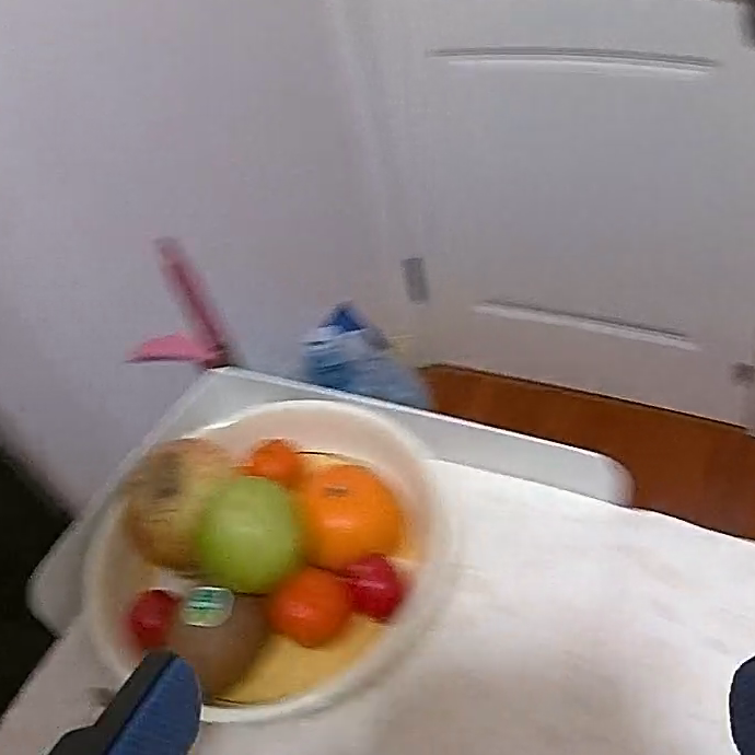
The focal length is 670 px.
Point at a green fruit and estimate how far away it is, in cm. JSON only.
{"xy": [247, 536], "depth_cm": 26.9}
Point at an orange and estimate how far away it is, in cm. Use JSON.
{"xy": [350, 515], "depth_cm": 30.5}
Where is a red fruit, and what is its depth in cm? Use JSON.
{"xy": [375, 585], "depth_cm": 28.8}
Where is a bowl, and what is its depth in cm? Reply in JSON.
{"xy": [114, 580], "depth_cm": 32.4}
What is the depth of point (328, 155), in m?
1.127
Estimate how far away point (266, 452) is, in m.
0.355
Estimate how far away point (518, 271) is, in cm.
130.0
